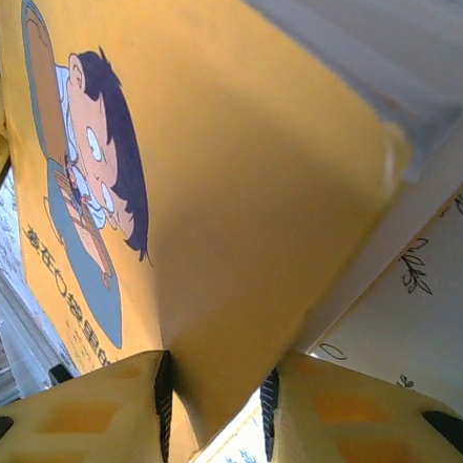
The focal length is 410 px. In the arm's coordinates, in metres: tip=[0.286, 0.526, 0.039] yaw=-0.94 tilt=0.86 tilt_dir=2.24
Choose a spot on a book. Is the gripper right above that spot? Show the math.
Book: at (217, 170)
Where the gripper would land: (215, 368)
Error right in the picture ≈ 0.000 m
Error up in the picture ≈ 0.048 m
Picture right, in the arm's axes = (cos(yaw), sin(yaw)) = (cos(-0.94), sin(-0.94)) = (0.590, -0.808)
Picture up, in the arm's axes = (-sin(yaw), cos(yaw)) = (0.808, 0.590)
Move = error right · picture right + error up · picture up = 0.000 · (0.590, -0.808) + 0.048 · (0.808, 0.590) = (0.039, 0.028) m
New position = tip + move = (0.286, 0.526) + (0.039, 0.028) = (0.325, 0.554) m
Distance to move = √(0.039² + 0.028²) = 0.048 m
Lined up (within 0.02 m)? 0.048 ≥ 0.02, so no
